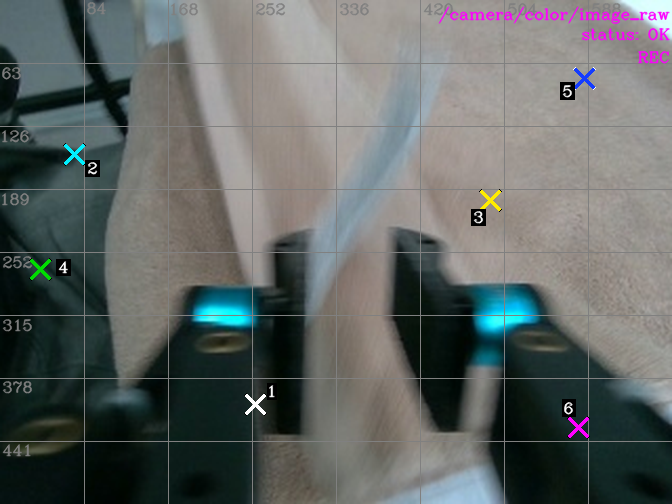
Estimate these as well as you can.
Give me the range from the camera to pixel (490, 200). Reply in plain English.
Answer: The depth is 237 millimetres.
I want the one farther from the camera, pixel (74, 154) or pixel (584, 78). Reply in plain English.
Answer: Pixel (74, 154).
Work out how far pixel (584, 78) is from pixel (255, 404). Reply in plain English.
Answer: About 314 millimetres, straight-line.
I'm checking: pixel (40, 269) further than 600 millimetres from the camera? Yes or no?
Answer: No
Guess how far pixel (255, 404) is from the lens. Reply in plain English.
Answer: The depth is 59 millimetres.
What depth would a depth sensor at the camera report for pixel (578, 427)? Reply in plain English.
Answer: The camera is 59 millimetres from pixel (578, 427).
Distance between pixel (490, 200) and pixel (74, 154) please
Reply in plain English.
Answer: About 337 millimetres apart.
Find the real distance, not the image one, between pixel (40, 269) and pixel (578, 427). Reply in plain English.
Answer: Estimated: 335 millimetres.
